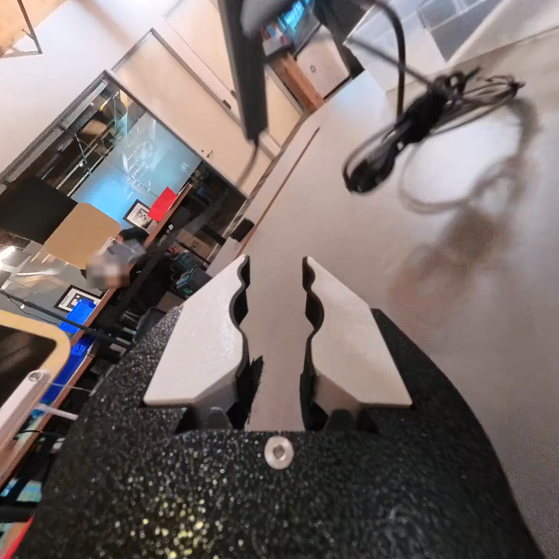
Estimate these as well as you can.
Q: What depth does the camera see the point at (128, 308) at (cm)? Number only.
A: 168.1
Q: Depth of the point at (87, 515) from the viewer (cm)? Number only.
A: 4.0
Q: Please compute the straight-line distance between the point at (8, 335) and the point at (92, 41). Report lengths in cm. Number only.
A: 457.1
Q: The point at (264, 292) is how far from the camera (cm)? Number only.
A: 34.7
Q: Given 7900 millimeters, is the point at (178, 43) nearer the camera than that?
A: Yes
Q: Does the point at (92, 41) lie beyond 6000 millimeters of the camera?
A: No
